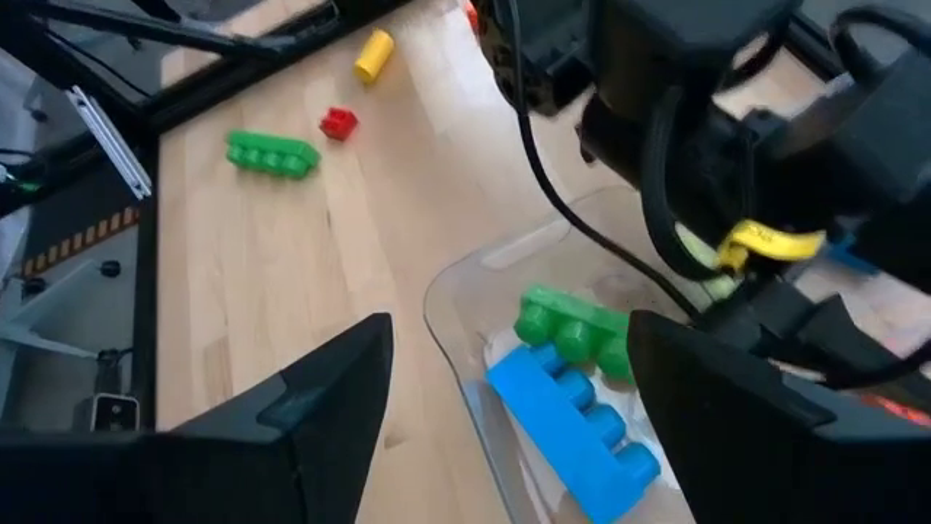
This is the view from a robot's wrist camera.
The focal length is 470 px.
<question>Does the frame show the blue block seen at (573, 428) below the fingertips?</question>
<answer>yes</answer>
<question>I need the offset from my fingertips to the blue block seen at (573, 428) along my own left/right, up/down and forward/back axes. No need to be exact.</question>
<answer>6 cm right; 17 cm down; 17 cm forward</answer>
